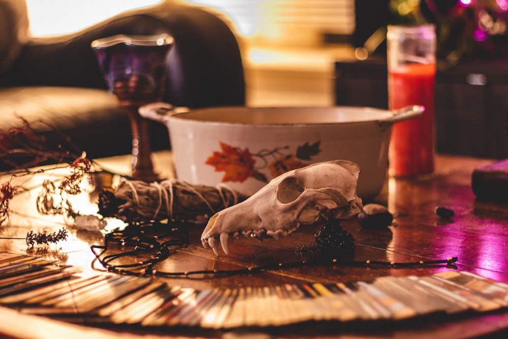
In this image, the depth of the white ceramic bowl seen at column 276, row 141 is roughly 111cm.
Of the black cord seen at column 182, row 240 and the purple glass goblet seen at column 136, row 86, the camera is closer to the black cord.
Measured point to point, the white ceramic bowl seen at column 276, row 141 and the black cord seen at column 182, row 240 are 17cm apart.
The camera sees the twine wrapped around smudge stick seen at column 172, row 200 at a depth of 110cm.
The depth of the glass candle jar seen at column 412, row 91 is 135cm.
